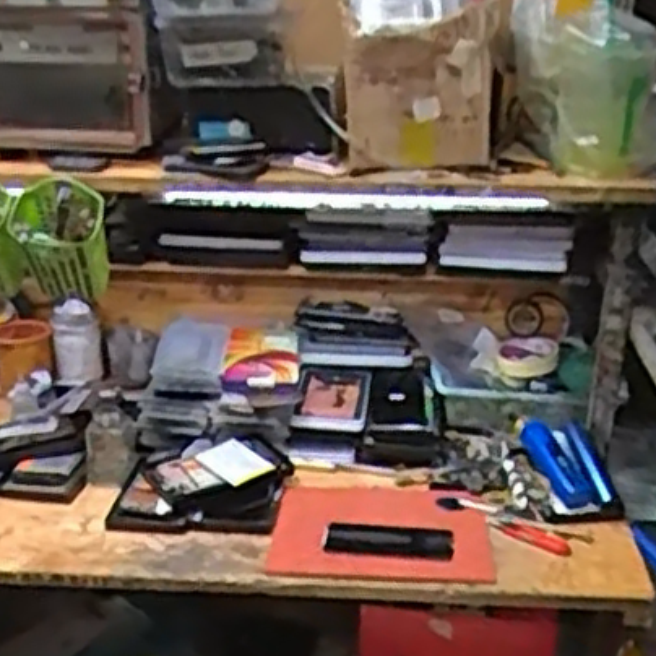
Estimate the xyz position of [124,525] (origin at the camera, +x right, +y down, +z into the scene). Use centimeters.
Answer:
(-24.4, 23.6, 125.2)

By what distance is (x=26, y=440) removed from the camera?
4.454ft

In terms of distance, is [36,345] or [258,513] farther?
[36,345]

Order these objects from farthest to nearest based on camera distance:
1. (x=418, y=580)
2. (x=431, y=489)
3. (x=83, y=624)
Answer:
(x=83, y=624), (x=431, y=489), (x=418, y=580)

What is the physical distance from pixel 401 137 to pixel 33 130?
42.4 cm

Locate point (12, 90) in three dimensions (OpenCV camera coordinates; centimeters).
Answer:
(-36.1, -27.0, 123.5)

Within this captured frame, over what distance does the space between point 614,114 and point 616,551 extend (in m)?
0.50

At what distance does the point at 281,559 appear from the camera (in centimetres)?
120.5

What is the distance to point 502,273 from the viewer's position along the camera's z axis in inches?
59.56

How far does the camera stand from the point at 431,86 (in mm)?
1227

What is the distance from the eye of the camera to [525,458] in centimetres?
138.6

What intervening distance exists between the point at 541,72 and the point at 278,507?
1.965 feet

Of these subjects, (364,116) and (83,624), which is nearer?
(364,116)

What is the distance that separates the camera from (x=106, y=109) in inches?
48.69

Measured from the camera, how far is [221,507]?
127.6cm

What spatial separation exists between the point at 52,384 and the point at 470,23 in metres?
0.78

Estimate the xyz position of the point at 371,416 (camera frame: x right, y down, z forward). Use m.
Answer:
(0.059, 0.121, 1.442)

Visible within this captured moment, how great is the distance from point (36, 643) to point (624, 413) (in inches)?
36.27

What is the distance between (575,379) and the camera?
1562 millimetres

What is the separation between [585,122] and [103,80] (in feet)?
1.82

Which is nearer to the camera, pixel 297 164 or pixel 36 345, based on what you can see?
pixel 297 164

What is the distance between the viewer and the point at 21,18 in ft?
3.93

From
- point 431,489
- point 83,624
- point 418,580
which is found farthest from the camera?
point 83,624
